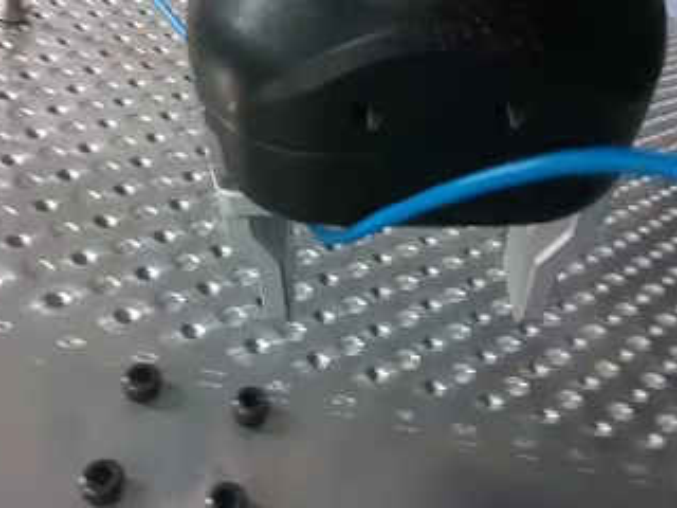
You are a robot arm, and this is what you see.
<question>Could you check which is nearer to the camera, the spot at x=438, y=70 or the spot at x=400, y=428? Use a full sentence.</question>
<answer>Comparing the spot at x=438, y=70 with the spot at x=400, y=428, the nearer to the camera is the spot at x=438, y=70.</answer>
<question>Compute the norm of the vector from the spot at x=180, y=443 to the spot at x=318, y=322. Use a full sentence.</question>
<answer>The estimated distance from the spot at x=318, y=322 to the spot at x=180, y=443 is 0.064 m.</answer>
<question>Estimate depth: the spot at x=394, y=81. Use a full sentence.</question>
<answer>As far as I can tell, the spot at x=394, y=81 is 0.073 m from the camera.</answer>
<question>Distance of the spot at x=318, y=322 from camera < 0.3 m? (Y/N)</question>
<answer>Y</answer>
